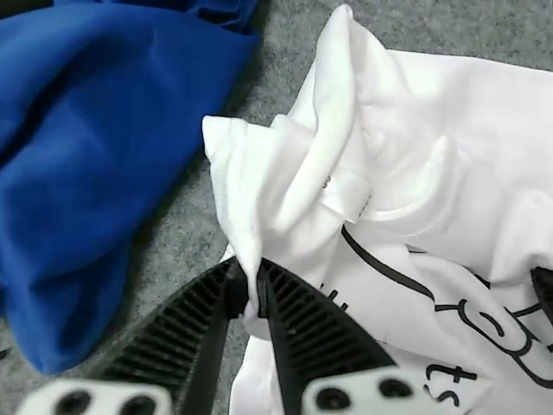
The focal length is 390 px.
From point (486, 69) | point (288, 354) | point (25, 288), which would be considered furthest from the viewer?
point (486, 69)

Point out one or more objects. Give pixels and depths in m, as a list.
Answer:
- white shirt (406, 156): 0.151 m

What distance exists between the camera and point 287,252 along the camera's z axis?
141 millimetres

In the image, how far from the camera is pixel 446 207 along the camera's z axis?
5.78 inches

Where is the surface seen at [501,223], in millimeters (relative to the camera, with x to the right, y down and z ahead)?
(88, 8, 148)

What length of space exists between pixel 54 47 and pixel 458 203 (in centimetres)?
15.7

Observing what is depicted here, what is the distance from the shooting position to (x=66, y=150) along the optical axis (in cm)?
14.2

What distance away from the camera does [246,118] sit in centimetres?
18.5

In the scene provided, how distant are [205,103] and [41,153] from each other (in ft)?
0.217

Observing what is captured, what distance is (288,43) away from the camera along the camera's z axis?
0.628 ft

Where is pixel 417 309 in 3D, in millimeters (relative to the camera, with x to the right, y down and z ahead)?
(57, 40, 148)

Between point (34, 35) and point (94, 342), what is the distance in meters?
0.120

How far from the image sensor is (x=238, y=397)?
14.9 cm

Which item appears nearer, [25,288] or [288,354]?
[288,354]

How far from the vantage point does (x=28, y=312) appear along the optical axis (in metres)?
0.135

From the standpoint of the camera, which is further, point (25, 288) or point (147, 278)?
point (147, 278)

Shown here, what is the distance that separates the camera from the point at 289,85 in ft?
0.615
